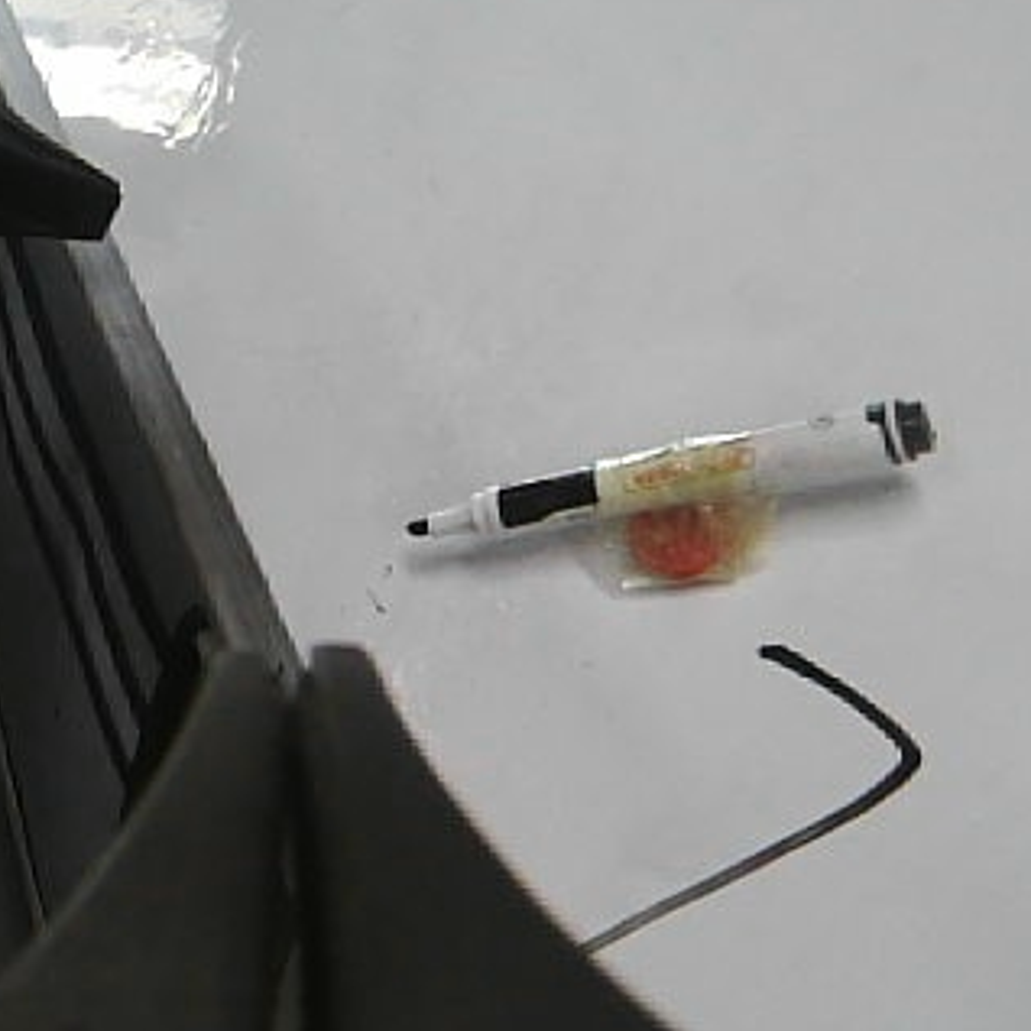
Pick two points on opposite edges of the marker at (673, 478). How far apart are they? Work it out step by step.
Actual span ≈ 13.8 cm
Edges: (409, 529), (931, 430)
Apparent span = √((931 − 409)² + (529 − 430)²) = 531 px
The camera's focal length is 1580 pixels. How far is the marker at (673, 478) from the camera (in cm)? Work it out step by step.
Depth = focal length × actual span / apparent span = 1580 × 13.8 / 531 = 41.1 cm
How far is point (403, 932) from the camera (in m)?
0.074
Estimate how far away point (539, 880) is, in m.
0.379
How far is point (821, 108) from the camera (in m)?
0.475
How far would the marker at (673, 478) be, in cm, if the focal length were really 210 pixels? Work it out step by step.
Depth = focal length × actual span / apparent span = 210 × 13.8 / 531 = 5.5 cm
